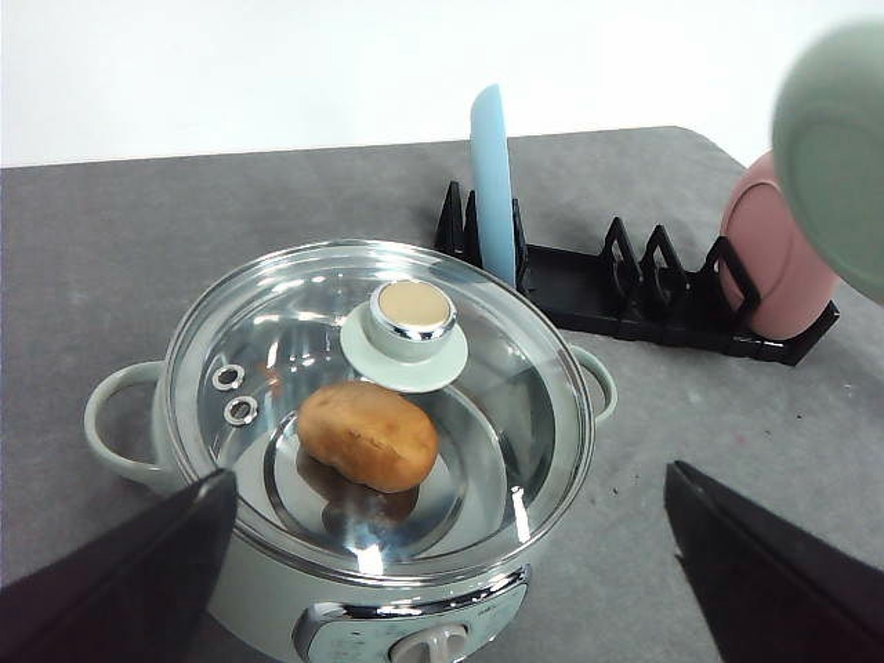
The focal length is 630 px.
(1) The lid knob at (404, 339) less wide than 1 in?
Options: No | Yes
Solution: No
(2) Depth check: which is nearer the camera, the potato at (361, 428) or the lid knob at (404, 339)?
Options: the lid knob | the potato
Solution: the lid knob
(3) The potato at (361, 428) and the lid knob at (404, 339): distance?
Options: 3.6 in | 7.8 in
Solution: 3.6 in
